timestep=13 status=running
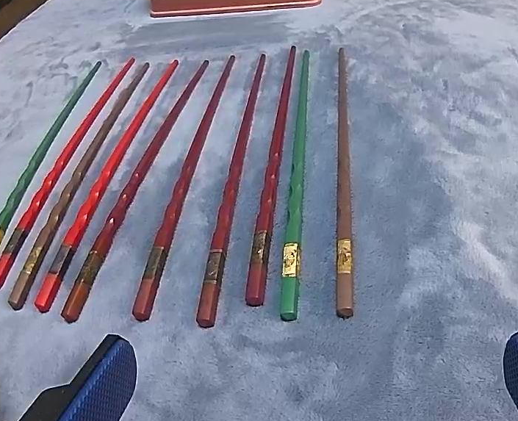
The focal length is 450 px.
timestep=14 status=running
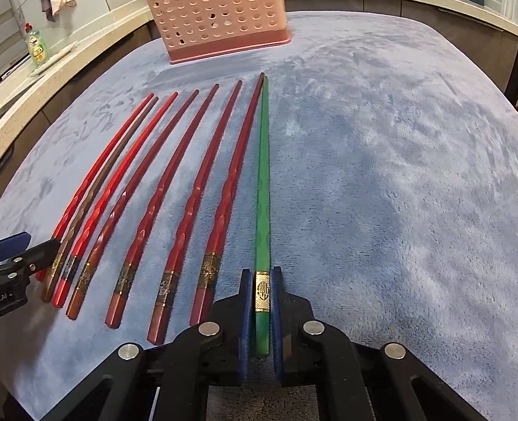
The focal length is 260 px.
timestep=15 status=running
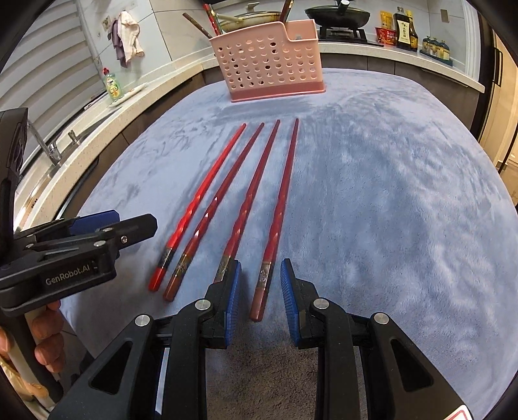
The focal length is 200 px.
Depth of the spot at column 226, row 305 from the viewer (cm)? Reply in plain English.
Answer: I'd say 8.0 centimeters.
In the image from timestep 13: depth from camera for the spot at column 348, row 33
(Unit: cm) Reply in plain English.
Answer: The camera is 37.7 centimeters from the spot at column 348, row 33.
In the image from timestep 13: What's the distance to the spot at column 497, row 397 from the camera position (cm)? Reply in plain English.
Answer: About 15.7 centimeters from the camera.
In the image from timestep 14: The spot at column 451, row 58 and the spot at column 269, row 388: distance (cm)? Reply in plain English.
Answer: My estimate is 40.9 centimeters.
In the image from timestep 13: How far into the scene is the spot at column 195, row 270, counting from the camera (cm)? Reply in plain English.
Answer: Depth: 22.2 centimeters.
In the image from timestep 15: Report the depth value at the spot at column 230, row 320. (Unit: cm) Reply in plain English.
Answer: It's 7.3 centimeters away.
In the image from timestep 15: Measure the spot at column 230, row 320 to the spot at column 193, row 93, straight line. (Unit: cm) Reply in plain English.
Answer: Straight line: 63.6 centimeters.
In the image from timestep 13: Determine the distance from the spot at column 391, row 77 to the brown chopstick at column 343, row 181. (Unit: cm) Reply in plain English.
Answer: Roughly 12.4 centimeters in a straight line.
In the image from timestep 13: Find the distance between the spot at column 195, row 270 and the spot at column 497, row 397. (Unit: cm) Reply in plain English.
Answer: They're about 15.1 centimeters apart.
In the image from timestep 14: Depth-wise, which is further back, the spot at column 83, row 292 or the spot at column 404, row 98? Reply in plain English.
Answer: The spot at column 404, row 98, by depth.
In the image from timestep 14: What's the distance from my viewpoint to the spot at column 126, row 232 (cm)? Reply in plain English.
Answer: Close to 15.9 centimeters.
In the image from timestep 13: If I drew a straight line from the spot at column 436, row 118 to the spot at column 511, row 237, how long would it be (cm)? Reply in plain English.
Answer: About 10.6 centimeters apart.
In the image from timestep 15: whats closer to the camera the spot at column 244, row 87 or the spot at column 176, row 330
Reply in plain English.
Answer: Pretty sure it's the spot at column 176, row 330.
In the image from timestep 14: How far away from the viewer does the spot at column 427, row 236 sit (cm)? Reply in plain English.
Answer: I'd say 11.7 centimeters.
